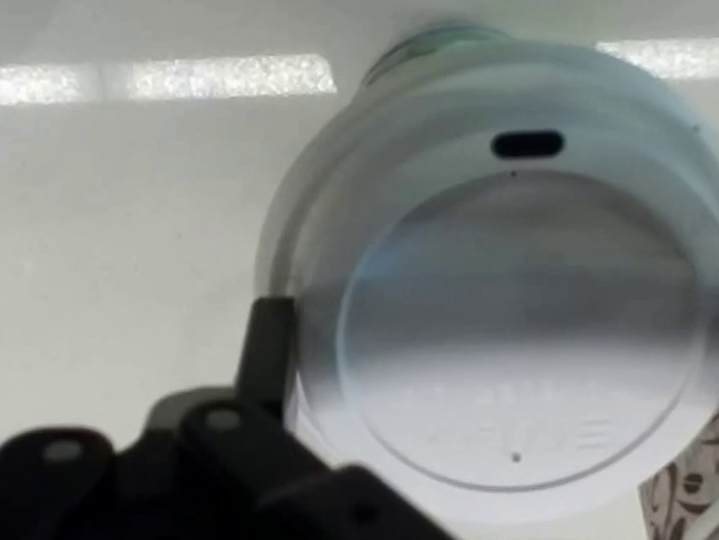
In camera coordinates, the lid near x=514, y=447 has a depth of 163 millimetres.
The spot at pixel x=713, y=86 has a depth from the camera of 267 millimetres.
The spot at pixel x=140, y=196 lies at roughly 286 millimetres from the camera.
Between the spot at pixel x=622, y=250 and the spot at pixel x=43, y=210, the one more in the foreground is the spot at pixel x=622, y=250.
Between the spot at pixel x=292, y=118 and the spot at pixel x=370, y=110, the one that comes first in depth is the spot at pixel x=370, y=110.
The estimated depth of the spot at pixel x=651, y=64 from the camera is 265 millimetres.
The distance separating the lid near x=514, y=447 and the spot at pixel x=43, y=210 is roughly 183 millimetres.
